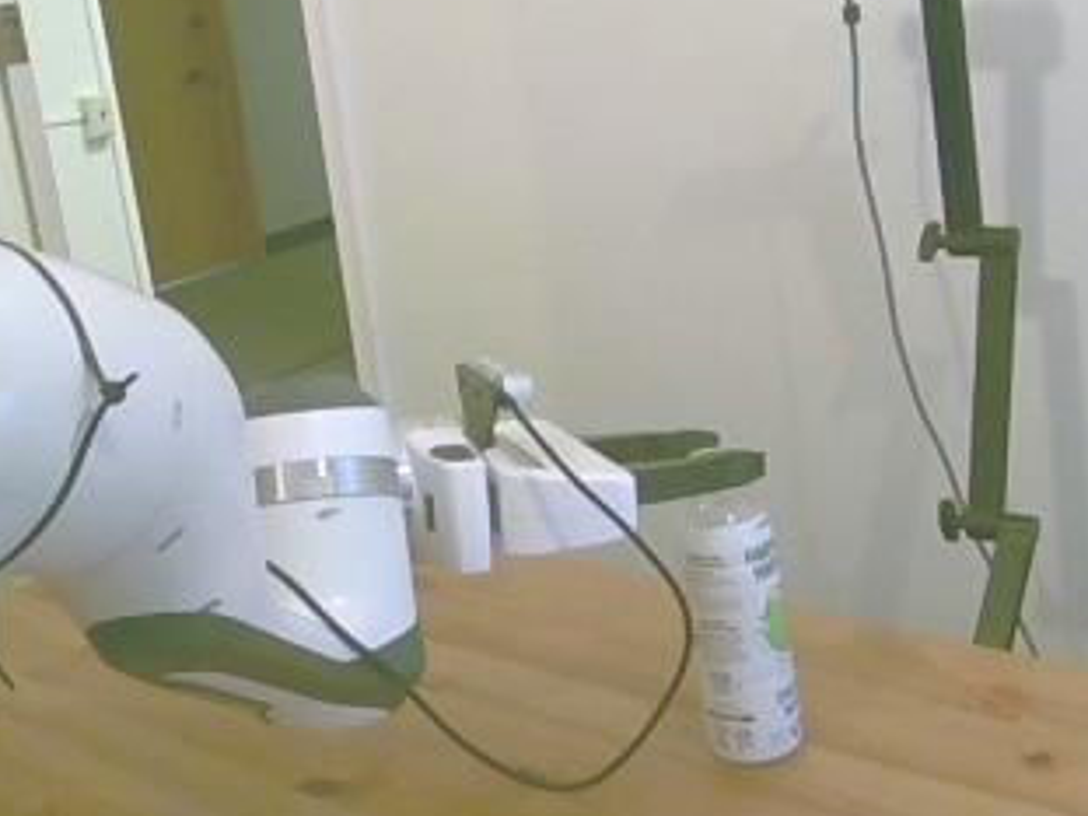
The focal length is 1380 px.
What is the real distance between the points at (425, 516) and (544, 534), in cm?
7.5
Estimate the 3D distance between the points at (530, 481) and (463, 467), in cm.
3.7
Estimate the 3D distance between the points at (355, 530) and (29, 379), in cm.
18.0
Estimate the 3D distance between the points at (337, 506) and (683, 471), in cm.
23.7
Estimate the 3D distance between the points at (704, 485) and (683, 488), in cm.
1.4
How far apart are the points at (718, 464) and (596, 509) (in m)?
0.110
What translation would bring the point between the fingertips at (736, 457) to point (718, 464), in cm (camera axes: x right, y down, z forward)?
-2.0, 0.0, -4.6
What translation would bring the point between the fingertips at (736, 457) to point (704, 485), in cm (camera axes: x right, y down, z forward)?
-2.9, 1.2, -4.8
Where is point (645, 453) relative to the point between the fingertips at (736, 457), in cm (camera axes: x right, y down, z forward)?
-5.3, 0.0, 2.1
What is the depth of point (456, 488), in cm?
74.6
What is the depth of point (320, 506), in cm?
66.8
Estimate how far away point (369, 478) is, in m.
0.688
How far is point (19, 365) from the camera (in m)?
0.559
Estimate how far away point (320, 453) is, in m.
0.685
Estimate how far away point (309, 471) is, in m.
0.679
